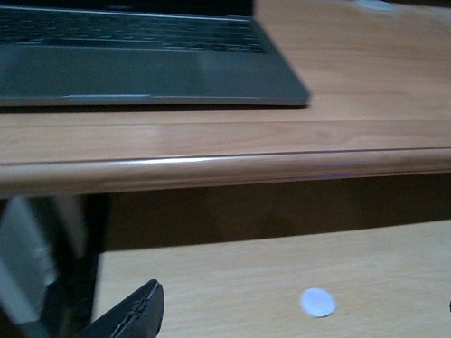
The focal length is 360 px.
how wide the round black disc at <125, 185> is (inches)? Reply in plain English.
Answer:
I can't spot any round black disc.
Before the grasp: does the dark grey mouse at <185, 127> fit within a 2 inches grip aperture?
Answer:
I don't see a dark grey mouse.
